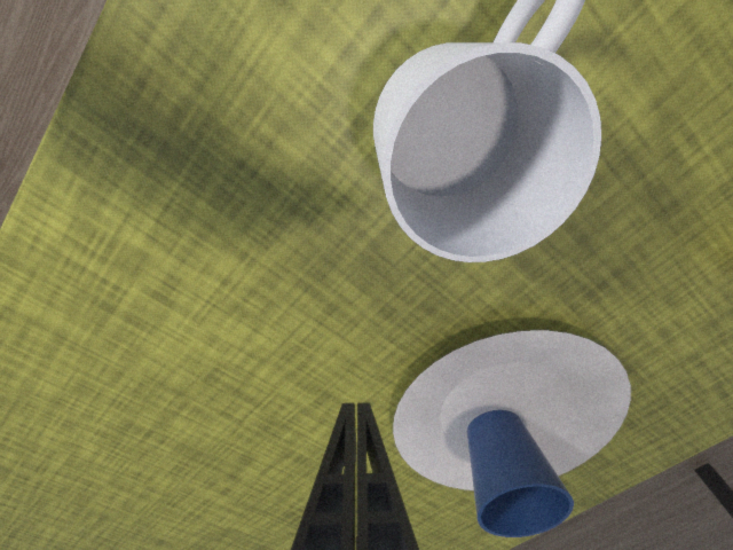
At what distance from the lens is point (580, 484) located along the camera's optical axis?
1.414 ft

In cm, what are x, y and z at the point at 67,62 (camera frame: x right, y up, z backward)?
(-75.7, 53.7, -99.8)

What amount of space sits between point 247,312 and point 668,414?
0.400m

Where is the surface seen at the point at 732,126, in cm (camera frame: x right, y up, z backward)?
(22.5, 9.1, -24.3)

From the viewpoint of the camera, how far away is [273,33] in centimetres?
21.1

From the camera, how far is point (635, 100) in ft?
0.766

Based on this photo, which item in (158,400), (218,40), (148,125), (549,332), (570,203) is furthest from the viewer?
(158,400)

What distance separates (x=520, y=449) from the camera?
0.317 meters

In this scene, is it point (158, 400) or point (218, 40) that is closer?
point (218, 40)

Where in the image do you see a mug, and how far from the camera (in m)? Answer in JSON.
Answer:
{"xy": [488, 140], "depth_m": 0.239}

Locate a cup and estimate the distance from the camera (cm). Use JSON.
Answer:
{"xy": [510, 469], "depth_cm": 30.2}

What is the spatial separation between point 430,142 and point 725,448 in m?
2.526

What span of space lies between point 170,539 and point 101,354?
284 mm

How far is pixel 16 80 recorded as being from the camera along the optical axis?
101.5 centimetres

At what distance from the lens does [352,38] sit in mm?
213

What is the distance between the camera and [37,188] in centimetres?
24.9

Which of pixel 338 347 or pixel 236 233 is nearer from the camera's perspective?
pixel 236 233

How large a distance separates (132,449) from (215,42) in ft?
1.202

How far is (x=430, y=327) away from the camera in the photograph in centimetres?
31.5

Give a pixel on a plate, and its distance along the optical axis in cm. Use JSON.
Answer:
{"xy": [521, 382], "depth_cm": 34.3}
